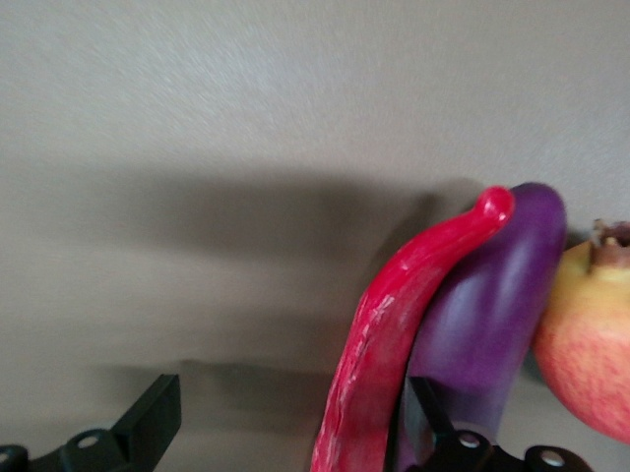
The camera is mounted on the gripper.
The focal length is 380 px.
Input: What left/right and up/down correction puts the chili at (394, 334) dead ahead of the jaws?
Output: 1.5 in to the right and 1.2 in up
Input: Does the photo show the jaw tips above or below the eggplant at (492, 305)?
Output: below
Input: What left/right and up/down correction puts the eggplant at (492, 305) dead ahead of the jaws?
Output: 2.7 in to the right and 1.7 in up
